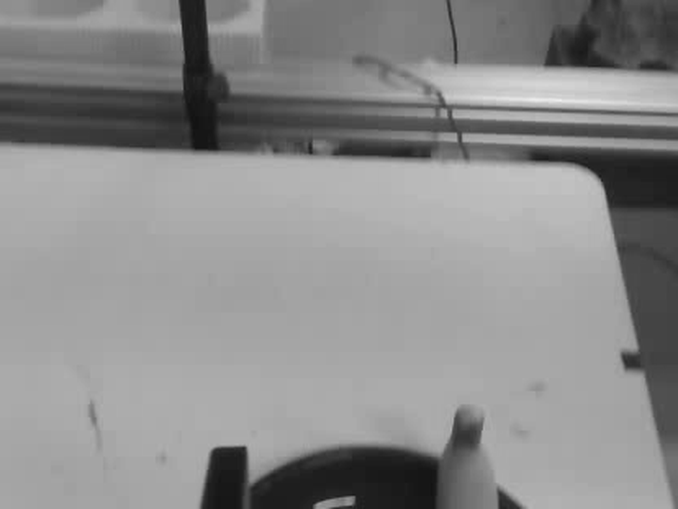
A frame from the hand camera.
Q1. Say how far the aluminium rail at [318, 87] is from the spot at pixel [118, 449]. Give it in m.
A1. I'd say 0.405 metres.

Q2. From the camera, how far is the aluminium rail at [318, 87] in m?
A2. About 0.904 metres from the camera.

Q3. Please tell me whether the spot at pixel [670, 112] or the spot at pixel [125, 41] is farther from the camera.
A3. The spot at pixel [125, 41], by depth.

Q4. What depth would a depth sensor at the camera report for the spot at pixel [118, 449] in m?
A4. That's 0.639 metres.

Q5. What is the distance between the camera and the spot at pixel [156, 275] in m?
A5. Depth: 0.741 metres.

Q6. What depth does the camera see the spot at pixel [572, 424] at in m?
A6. Its depth is about 0.660 metres.

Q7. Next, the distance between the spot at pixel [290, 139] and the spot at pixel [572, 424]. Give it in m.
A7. 0.397 metres

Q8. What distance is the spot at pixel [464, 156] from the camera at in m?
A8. Roughly 0.920 metres from the viewpoint.

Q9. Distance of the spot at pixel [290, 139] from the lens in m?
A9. That's 0.924 metres.

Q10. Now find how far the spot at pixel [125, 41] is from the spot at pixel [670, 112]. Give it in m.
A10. Just about 0.692 metres.

